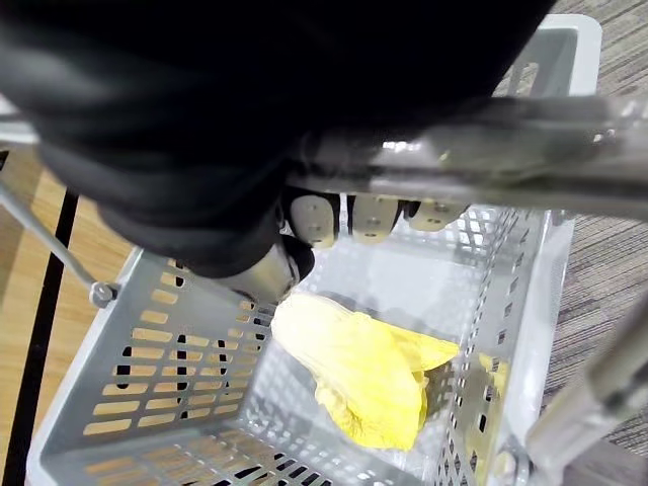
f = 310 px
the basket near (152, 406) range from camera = 26.2 centimeters
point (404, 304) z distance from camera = 33.2 centimeters
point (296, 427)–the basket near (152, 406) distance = 15.0 centimeters
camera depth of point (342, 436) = 31.6 centimeters
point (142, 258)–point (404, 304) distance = 25.4 centimeters
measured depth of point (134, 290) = 23.1 centimeters
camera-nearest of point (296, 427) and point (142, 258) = point (142, 258)
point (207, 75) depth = 4.5 centimeters
